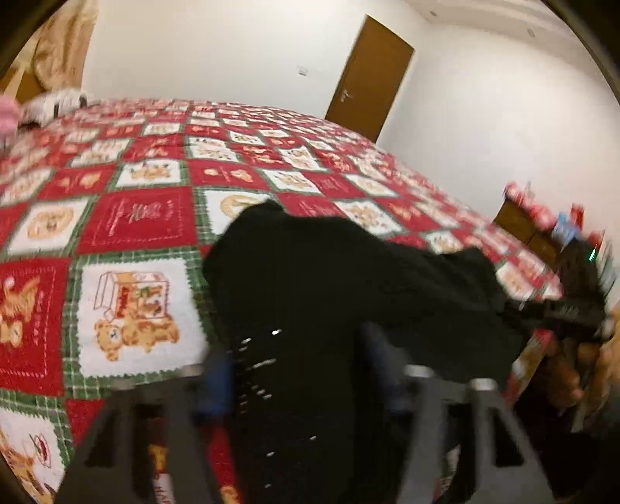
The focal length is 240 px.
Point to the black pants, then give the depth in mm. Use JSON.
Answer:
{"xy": [348, 279], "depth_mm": 129}

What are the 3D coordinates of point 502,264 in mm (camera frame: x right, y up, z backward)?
(340, 0, -297)

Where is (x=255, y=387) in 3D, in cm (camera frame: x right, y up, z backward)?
(-2.0, -5.1, -8.8)

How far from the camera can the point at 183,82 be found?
1417 mm

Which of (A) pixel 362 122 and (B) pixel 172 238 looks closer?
(B) pixel 172 238

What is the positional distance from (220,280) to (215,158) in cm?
26.0

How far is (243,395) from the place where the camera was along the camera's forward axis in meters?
0.09

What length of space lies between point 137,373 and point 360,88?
3061mm

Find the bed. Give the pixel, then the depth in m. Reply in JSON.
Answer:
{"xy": [135, 217], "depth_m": 0.155}

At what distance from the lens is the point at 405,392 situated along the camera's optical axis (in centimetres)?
6.2

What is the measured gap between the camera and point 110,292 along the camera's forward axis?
4.10 inches

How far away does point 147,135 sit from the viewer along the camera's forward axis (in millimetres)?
321

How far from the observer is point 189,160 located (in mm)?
270

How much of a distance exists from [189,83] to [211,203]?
2.18 metres

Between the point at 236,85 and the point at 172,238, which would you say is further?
the point at 236,85

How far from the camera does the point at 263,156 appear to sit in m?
0.39

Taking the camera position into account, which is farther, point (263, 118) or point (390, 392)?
point (263, 118)

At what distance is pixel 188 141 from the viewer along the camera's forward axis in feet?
1.10

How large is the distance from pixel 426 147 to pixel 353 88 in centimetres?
108.0
